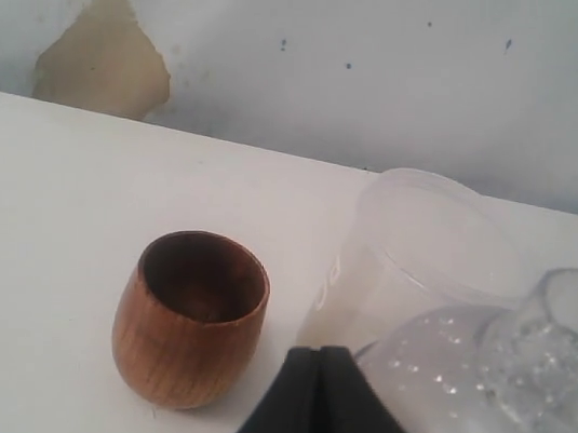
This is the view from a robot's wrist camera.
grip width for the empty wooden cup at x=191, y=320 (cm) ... 7.1
